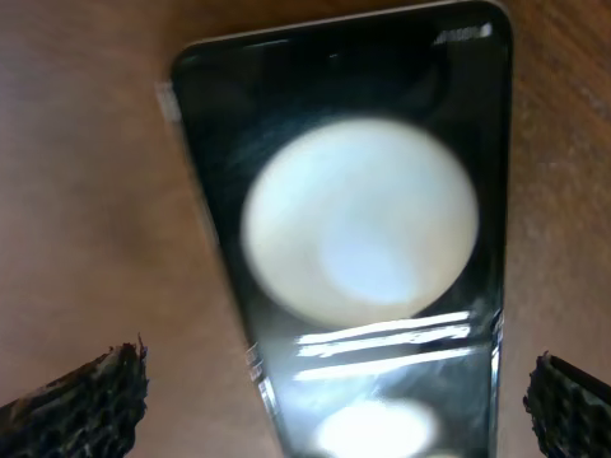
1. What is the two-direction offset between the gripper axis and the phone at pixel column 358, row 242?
Move 4 mm right and 23 mm up.
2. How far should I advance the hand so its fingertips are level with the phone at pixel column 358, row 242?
22 mm ahead.
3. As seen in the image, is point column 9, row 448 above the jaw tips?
No.
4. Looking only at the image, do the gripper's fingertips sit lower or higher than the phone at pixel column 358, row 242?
The gripper's fingertips are lower in the image.
